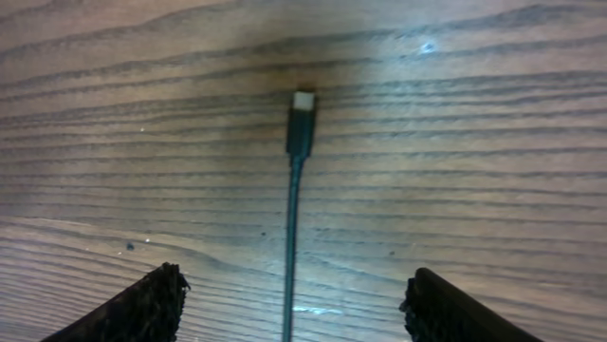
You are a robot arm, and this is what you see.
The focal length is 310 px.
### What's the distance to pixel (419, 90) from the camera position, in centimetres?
13.0 cm

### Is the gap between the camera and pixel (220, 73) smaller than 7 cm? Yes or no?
No

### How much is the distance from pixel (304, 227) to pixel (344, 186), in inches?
1.1 in

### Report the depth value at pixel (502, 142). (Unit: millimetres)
132 mm

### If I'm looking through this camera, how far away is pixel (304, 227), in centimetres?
15.1 cm

